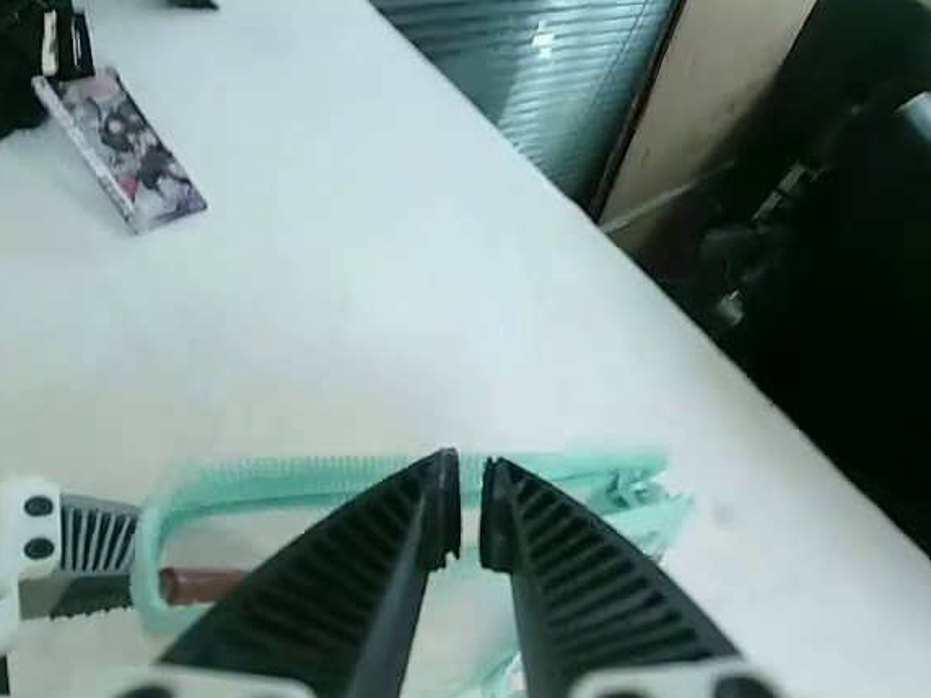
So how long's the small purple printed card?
I make the small purple printed card about 9.2 cm.
